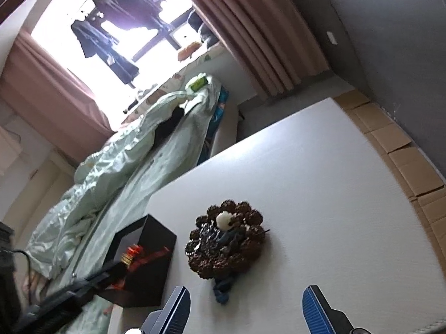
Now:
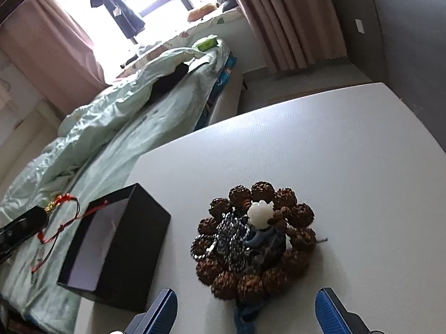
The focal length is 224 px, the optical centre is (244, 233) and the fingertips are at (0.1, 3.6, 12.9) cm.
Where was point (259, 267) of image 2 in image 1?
[227, 254]
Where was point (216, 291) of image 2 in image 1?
[200, 272]
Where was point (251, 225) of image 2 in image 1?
[219, 228]
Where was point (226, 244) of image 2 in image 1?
[205, 243]
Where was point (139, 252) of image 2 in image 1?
[154, 262]
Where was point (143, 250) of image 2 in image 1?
[157, 260]
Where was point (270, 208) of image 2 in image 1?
[229, 215]
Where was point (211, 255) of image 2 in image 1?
[197, 252]
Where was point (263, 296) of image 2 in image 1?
[230, 272]
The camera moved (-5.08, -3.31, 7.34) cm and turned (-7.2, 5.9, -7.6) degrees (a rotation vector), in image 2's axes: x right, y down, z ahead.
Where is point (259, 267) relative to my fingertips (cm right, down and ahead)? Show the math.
In image 1: (227, 254)
Lens distortion: small
With the camera's turn undone = (227, 254) rotated by (7.2, -5.9, 7.6) degrees = (203, 222)
Disparity in x = 203 - 259 = -56 px
Pixels from centre = 203 - 244 = -41 px
Depth = (focal length * move right - pixels from centre * move ahead) / disparity = (224 * (-5.08) - (-41) * 7.34) / (-56) = (-1137.92 - (-300.94)) / (-56) = -836.98 / (-56) = 14.9 cm
Right of the camera = (x - centre x) * depth / focal length = (259 - 244) * 14.9 / 224 = 1.0 cm
Down from the camera = (y - centre y) * depth / focal length = (267 - 233) * 14.9 / 224 = 2.3 cm
From the fingertips = (right, down, depth) - fingertips = (1.0, 2.3, 14.9) - (0.1, 3.6, 12.9) = (0.9, -1.3, 2.0) cm
Between the fingers? no
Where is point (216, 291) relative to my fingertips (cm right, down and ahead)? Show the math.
In image 1: (200, 272)
Lens distortion: small
With the camera's turn undone = (200, 272) rotated by (7.2, -5.9, 7.6) degrees = (173, 236)
Disparity in y = 236 - 291 = -55 px
Pixels from centre = 236 - 233 = 3 px
Depth = (focal length * move down - pixels from centre * move ahead) / disparity = (224 * (-3.31) - 3 * 7.34) / (-55) = (-741.44 - 22.02) / (-55) = -763.46 / (-55) = 13.9 cm
Right of the camera = (x - centre x) * depth / focal length = (216 - 244) * 13.9 / 224 = -1.7 cm
Down from the camera = (y - centre y) * depth / focal length = (291 - 233) * 13.9 / 224 = 3.6 cm
From the fingertips = (right, down, depth) - fingertips = (-1.7, 3.6, 13.9) - (0.1, 3.6, 12.9) = (-1.8, 0.0, 1.0) cm
Between the fingers? maybe
